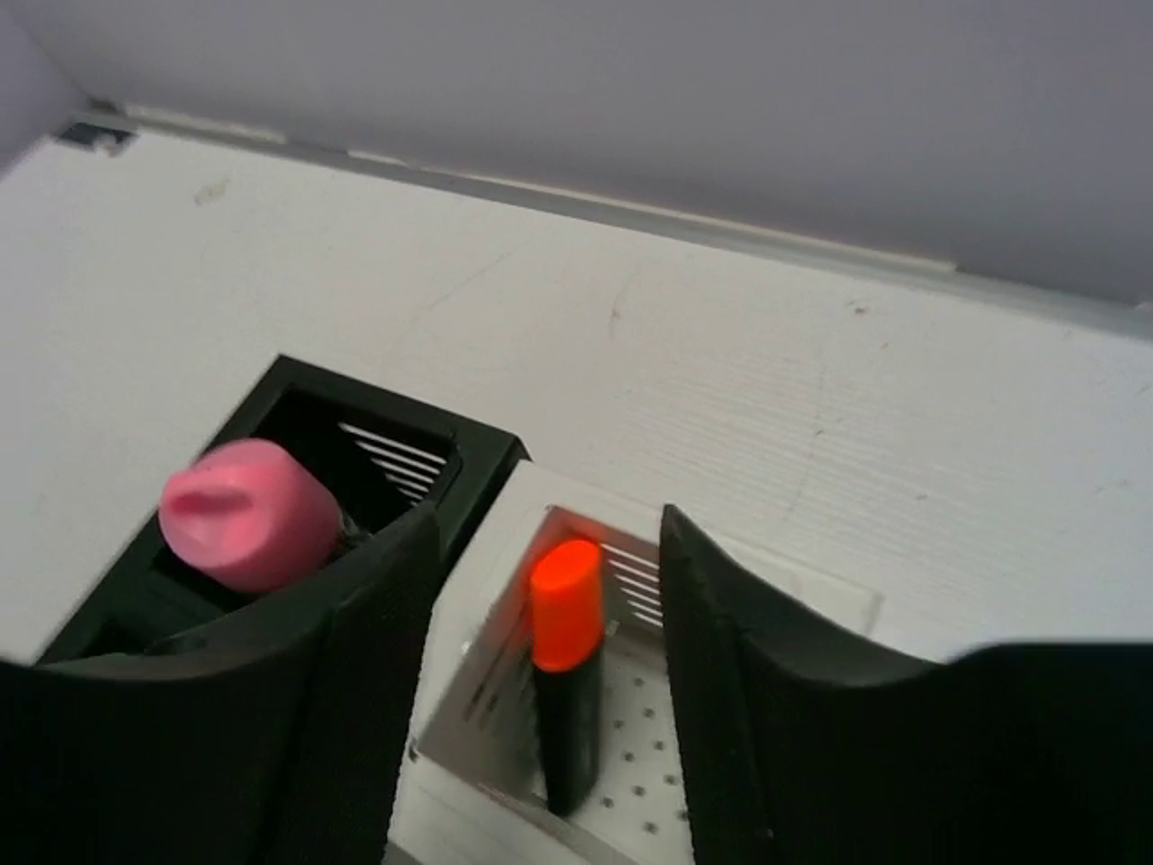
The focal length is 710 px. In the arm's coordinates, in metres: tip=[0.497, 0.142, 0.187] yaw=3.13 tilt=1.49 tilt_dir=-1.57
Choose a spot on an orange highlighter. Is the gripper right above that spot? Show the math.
Orange highlighter: at (566, 577)
Where the gripper would land: (644, 718)
Error right in the picture ~ -0.006 m
Error up in the picture ~ 0.009 m
Picture right, in the arm's axes = (cos(yaw), sin(yaw)) = (cos(3.13), sin(3.13)) = (-1.000, 0.012)
Picture up, in the arm's axes = (-sin(yaw), cos(yaw)) = (-0.012, -1.000)
Move = error right * picture right + error up * picture up = -0.006 * (-1.000, 0.012) + 0.009 * (-0.012, -1.000) = (0.006, -0.009) m
Target = tip + move = (0.497, 0.142) + (0.006, -0.009) = (0.503, 0.133) m
Distance to move = sqrt(0.006**2 + (-0.009)**2) = 0.011 m
Lined up (within 0.02 m)? 0.011 < 0.02, so yes
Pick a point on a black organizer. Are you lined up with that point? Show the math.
Black organizer: at (390, 451)
Where the gripper would land: (644, 718)
Error right in the picture ~ -0.076 m
Error up in the picture ~ 0.071 m
Picture right, in the arm's axes = (cos(yaw), sin(yaw)) = (cos(3.13), sin(3.13)) = (-1.000, 0.012)
Picture up, in the arm's axes = (-sin(yaw), cos(yaw)) = (-0.012, -1.000)
Move = error right * picture right + error up * picture up = -0.076 * (-1.000, 0.012) + 0.071 * (-0.012, -1.000) = (0.075, -0.072) m
Target = tip + move = (0.497, 0.142) + (0.075, -0.072) = (0.572, 0.070) m
Distance to move = sqrt(0.075**2 + (-0.072)**2) = 0.104 m
Lined up (within 0.02 m)? 0.104 >= 0.02, so no
